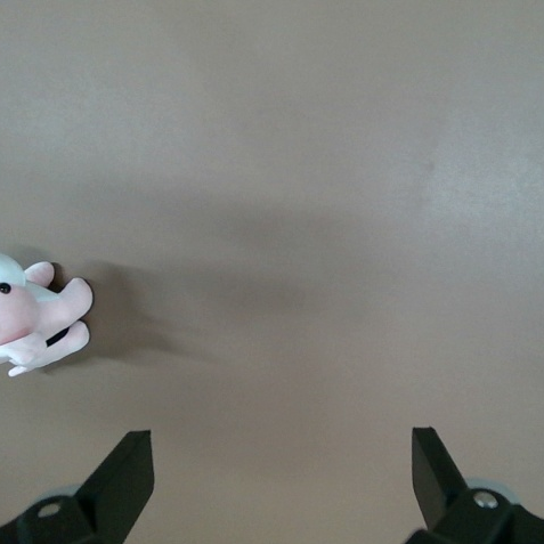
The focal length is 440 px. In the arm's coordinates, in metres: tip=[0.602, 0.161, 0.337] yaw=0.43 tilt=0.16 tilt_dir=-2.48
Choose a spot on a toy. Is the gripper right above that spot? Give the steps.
Toy: pixel (3, 318)
Spot straight below the gripper: (346, 282)
Gap right in the image ≈ -0.311 m
Gap up in the image ≈ -0.015 m
Image right, in the arm's axes = (cos(yaw), sin(yaw)) = (cos(0.43), sin(0.43)) = (0.909, 0.417)
Image up, in the arm's axes = (-sin(yaw), cos(yaw)) = (-0.417, 0.909)
Move = gap right × image right + gap up × image up = -0.311 × (0.909, 0.417) + (-0.015) × (-0.417, 0.909) = (-0.276, -0.143) m
New position = tip + move = (0.602, 0.161) + (-0.276, -0.143) = (0.326, 0.018) m
Distance to move = √((-0.276)² + (-0.143)²) = 0.311 m
Lined up (within 0.02 m)? 0.311 ≥ 0.02, so no
